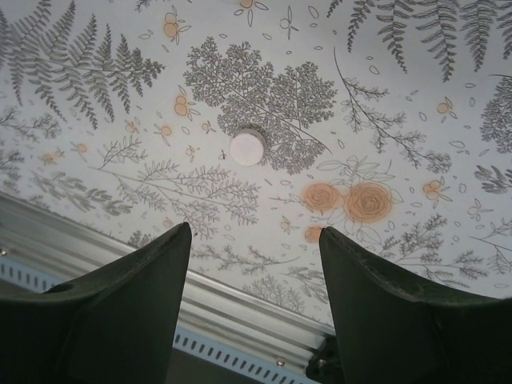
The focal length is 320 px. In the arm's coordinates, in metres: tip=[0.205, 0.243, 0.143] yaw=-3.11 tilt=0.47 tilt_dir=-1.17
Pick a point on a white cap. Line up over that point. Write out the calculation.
White cap: at (248, 144)
Going straight down, the gripper lands at: (284, 150)
Error right in the image: about -0.028 m
Error up in the image: about 0.008 m
Image right, in the arm's axes = (cos(yaw), sin(yaw)) = (cos(-3.11), sin(-3.11)) = (-1.000, -0.032)
Image up, in the arm's axes = (-sin(yaw), cos(yaw)) = (0.032, -1.000)
Move = error right * image right + error up * image up = -0.028 * (-1.000, -0.032) + 0.008 * (0.032, -1.000) = (0.028, -0.007) m
New position = tip + move = (0.205, 0.243) + (0.028, -0.007) = (0.233, 0.236) m
Distance to move = sqrt(0.028^2 + (-0.007)^2) = 0.029 m
Lined up before moving (within 0.02 m)? 0.029 >= 0.02, so no
